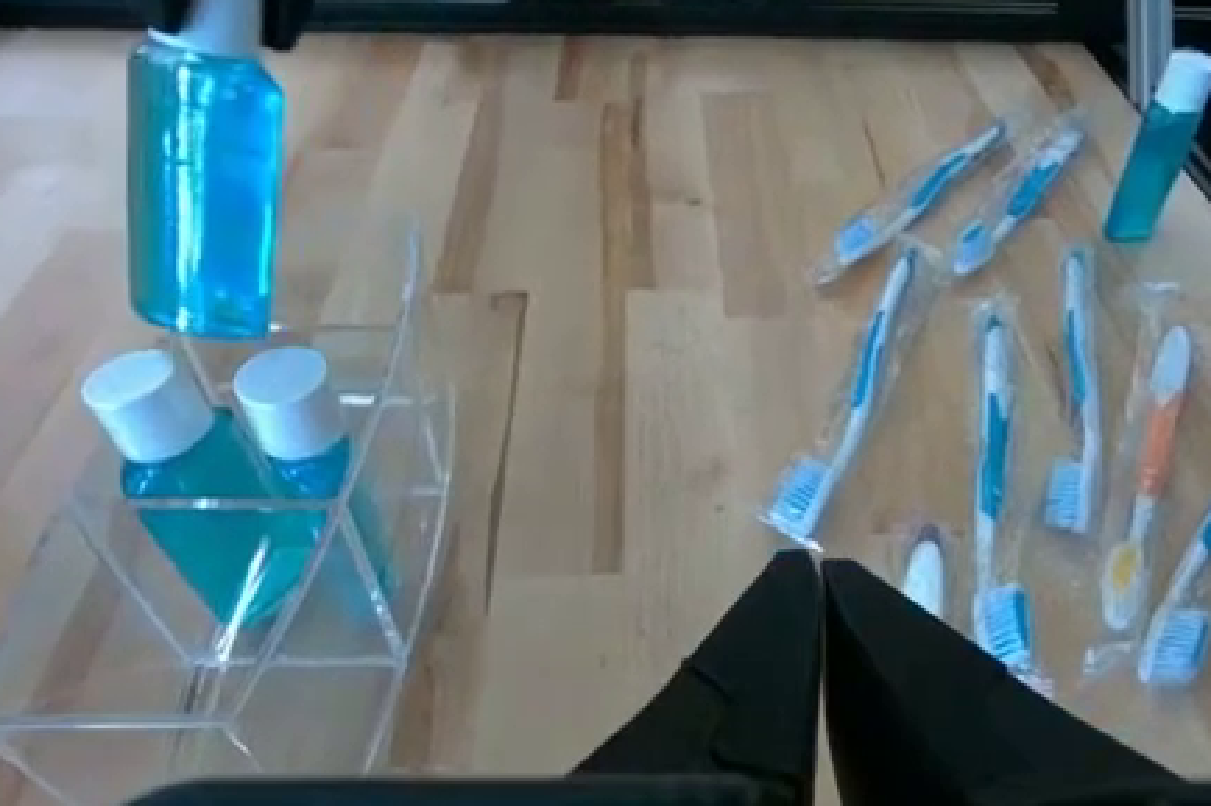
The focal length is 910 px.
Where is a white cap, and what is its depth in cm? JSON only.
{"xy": [149, 403], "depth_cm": 21.9}
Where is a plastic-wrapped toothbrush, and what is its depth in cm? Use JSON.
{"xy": [1022, 185], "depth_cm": 48.0}
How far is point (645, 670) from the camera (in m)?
0.280
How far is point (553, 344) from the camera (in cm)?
38.3
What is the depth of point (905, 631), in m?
0.083
